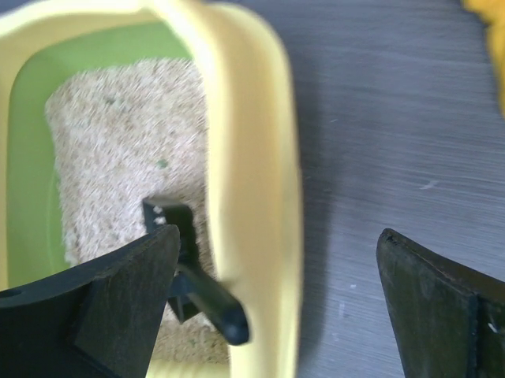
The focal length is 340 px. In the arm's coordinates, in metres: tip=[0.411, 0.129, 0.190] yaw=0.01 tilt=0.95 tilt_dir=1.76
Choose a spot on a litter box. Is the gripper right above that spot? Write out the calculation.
Litter box: at (20, 50)
Where the gripper would land: (325, 222)
Error right in the image: about -0.249 m
Error up in the image: about 0.152 m
Image right, in the arm's axes = (cos(yaw), sin(yaw)) = (cos(0.01), sin(0.01)) = (1.000, 0.010)
Image up, in the arm's axes = (-sin(yaw), cos(yaw)) = (-0.010, 1.000)
Move = error right * image right + error up * image up = -0.249 * (1.000, 0.010) + 0.152 * (-0.010, 1.000) = (-0.251, 0.150) m
New position = tip + move = (0.411, 0.129) + (-0.251, 0.150) = (0.160, 0.279) m
Length of the move = sqrt((-0.251)^2 + 0.150^2) = 0.292 m
Lined up (within 0.02 m)? 0.292 >= 0.02, so no
